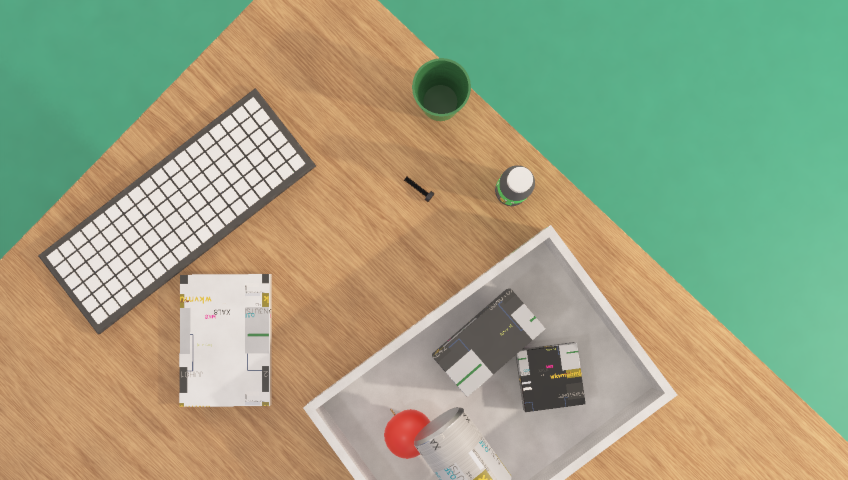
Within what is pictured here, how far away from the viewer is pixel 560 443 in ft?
4.193

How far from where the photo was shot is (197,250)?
1.281m

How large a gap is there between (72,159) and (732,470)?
1370 millimetres

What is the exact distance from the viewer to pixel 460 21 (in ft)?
6.460

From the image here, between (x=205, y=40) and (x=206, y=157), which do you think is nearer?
(x=206, y=157)

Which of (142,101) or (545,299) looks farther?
(142,101)

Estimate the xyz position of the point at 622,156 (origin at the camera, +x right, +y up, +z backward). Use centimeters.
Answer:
(39.4, 16.6, -195.4)

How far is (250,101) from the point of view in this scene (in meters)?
1.289

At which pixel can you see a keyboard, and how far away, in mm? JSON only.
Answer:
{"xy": [177, 211], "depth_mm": 1284}

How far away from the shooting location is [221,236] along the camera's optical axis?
1.282 metres

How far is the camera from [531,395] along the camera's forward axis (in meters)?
1.252

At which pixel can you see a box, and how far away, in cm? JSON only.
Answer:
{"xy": [488, 342], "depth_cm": 121.7}

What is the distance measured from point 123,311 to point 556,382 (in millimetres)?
566

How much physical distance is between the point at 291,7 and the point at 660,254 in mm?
963

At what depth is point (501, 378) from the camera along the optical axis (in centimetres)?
128.3

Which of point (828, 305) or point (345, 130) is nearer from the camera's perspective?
point (345, 130)

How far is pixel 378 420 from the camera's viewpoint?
1280mm

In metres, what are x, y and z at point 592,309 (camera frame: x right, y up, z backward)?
(0.220, -0.091, -1.287)

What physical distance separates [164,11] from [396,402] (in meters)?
1.076
